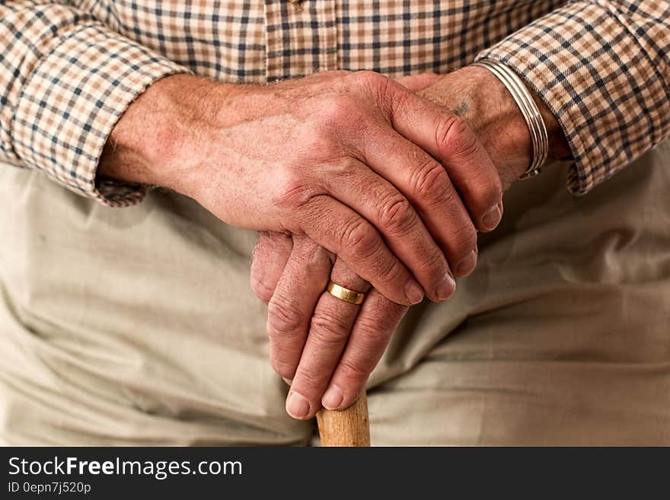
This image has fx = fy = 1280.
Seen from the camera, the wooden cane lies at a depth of 72 centimetres.
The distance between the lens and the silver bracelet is 72 centimetres.
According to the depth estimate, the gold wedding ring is 70 centimetres from the camera.
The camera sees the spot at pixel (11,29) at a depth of 76 centimetres.
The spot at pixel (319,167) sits 68 centimetres from the camera.
